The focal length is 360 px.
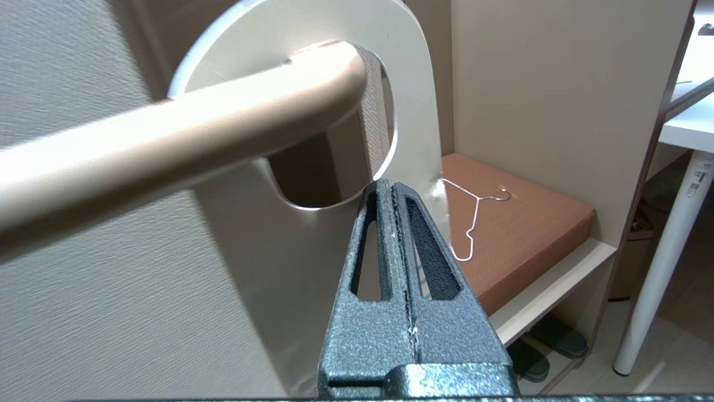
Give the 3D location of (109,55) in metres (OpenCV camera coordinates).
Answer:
(-0.080, -0.049, 0.116)

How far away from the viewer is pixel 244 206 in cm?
15.0

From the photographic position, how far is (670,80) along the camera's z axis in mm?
608

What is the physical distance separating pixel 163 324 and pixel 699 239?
1.735 meters

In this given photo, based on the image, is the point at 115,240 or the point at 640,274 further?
the point at 640,274

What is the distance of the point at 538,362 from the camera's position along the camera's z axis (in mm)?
935

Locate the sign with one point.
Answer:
(410,111)

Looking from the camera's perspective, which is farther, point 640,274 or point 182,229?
point 640,274

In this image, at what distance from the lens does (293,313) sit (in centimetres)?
18.7

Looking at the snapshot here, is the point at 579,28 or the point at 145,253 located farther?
the point at 579,28

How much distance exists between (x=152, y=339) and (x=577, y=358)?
110.2 cm

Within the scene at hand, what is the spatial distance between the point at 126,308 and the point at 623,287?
1.358 meters

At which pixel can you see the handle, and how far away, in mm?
[184, 140], 63 mm

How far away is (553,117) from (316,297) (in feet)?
2.610

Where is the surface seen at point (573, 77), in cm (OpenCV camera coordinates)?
(43.4, -26.1, 72.2)

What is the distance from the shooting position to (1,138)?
0.352 feet

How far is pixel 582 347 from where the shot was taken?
0.959m

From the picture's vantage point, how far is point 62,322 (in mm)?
135

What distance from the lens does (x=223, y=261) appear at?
0.541 feet
